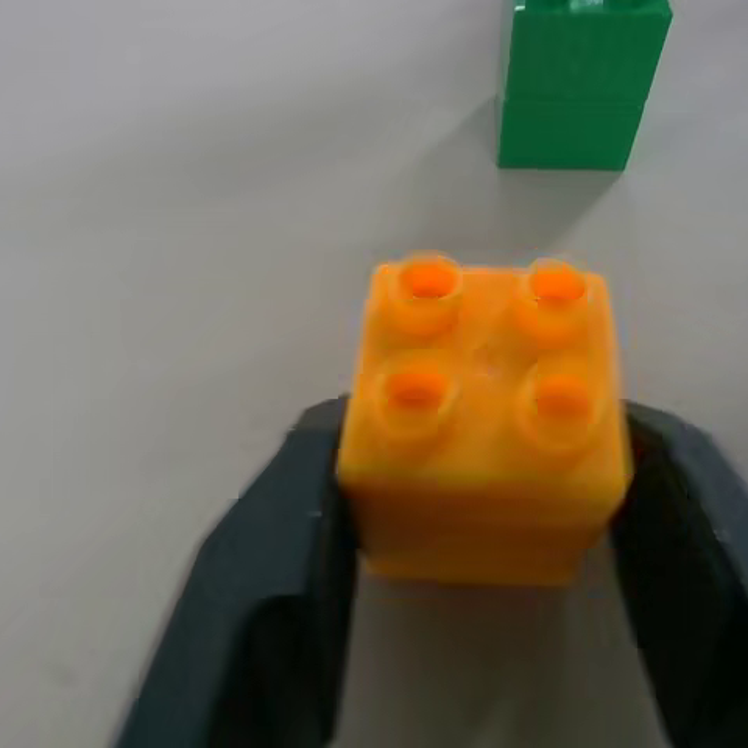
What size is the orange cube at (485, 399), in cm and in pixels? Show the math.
Physical span: about 4.3 cm
Opposite edges: (479, 581), (491, 268)
Apparent span = sqrt((491 - 479)^2 + (581 - 268)^2) = 313 px
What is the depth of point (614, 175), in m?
0.143
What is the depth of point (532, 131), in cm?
13.9
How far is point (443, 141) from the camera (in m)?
0.155
